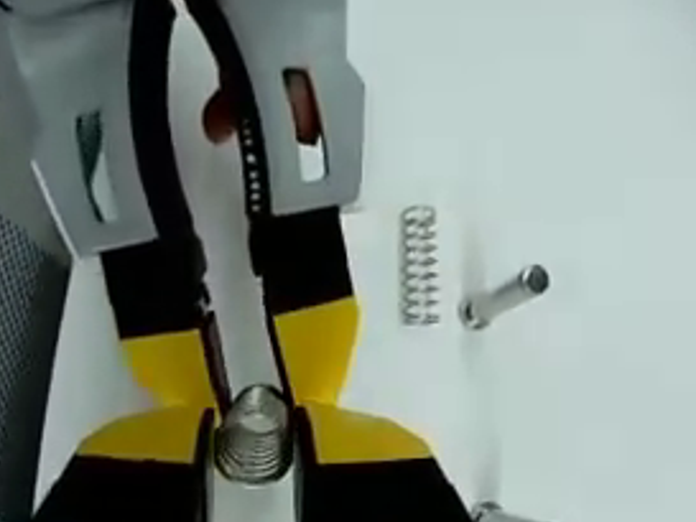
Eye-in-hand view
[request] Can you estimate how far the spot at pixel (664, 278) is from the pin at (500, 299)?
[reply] roughly 5.3in
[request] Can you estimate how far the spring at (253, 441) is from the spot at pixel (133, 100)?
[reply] roughly 3.2in
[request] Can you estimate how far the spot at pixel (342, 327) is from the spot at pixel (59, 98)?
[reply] roughly 3.4in
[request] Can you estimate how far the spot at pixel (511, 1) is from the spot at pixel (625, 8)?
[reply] roughly 4.3in
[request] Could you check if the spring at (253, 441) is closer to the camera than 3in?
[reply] no
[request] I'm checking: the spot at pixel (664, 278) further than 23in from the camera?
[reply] no
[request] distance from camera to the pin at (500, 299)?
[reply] roughly 8.2in
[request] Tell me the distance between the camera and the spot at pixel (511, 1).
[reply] roughly 12.3in
